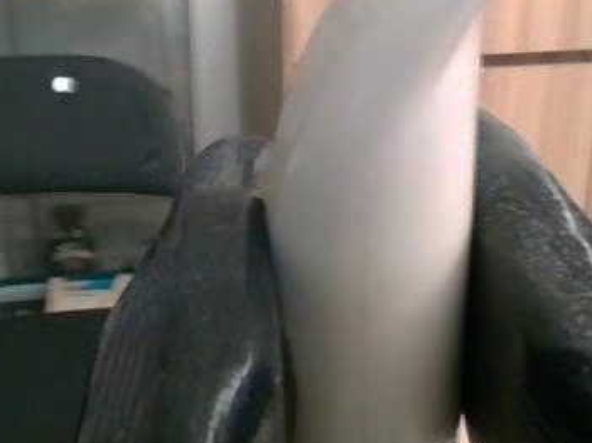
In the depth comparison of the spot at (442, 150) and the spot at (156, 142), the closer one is the spot at (442, 150).
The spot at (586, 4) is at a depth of 108 cm.
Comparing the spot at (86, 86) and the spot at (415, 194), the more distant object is the spot at (86, 86).
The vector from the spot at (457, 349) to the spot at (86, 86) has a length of 81 cm.
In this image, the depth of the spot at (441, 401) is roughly 7 cm.
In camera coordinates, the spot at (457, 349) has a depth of 7 cm.
